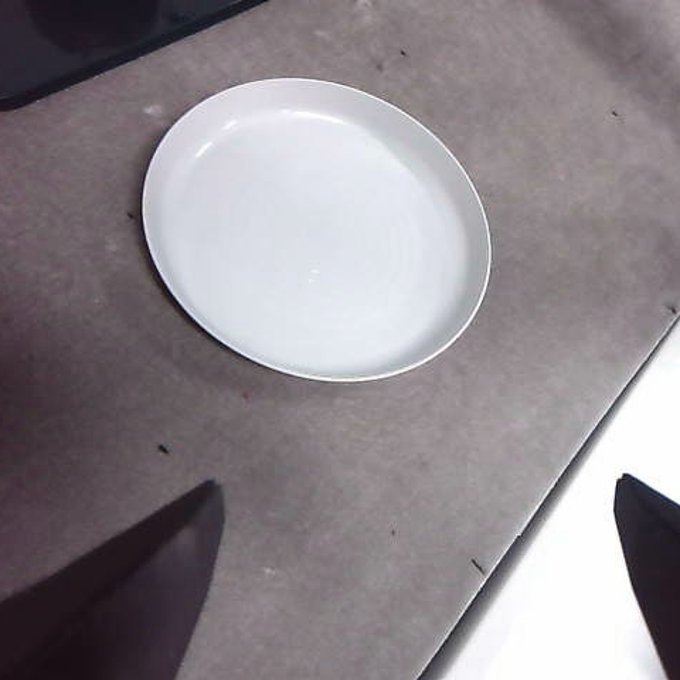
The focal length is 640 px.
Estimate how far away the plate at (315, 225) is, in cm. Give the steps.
Actual size: about 18.7 cm
Edge pixels: (158, 150), (476, 309)
Size in pixels = sqrt((476 - 158)^2 + (309 - 150)^2) = 356 px
Depth = focal length * actual size / size in pixels = 640 * 18.7 / 356 = 33.6 cm
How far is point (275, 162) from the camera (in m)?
0.365
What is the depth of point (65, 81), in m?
0.342
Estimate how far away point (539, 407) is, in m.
0.365
